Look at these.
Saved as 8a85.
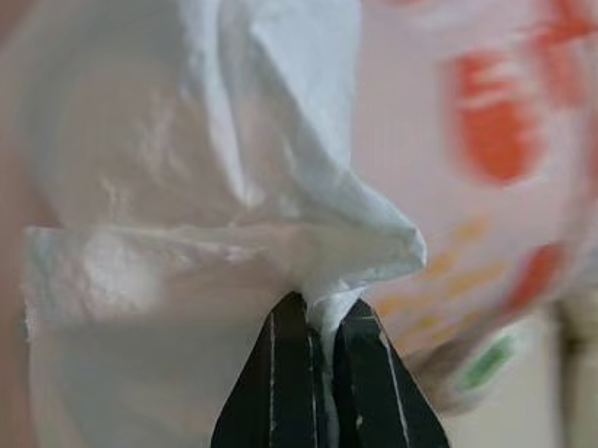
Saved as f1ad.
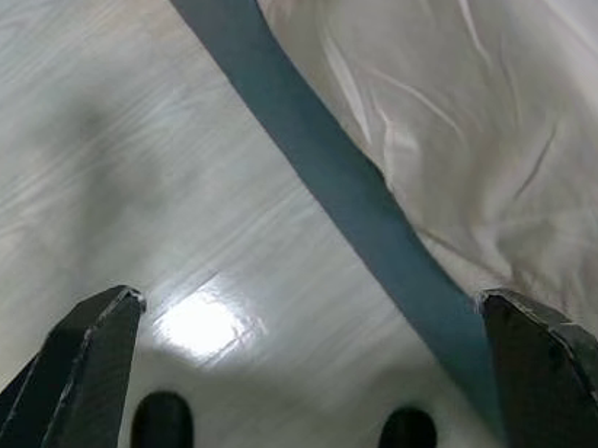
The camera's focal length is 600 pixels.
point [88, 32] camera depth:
677 mm.
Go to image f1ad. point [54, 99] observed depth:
657 mm.
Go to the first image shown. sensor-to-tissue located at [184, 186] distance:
105 mm.
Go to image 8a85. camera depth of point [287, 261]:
95 mm.
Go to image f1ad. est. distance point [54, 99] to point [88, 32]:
89 mm.
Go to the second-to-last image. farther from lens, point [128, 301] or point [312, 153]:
Point [128, 301].
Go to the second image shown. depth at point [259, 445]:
633 mm.
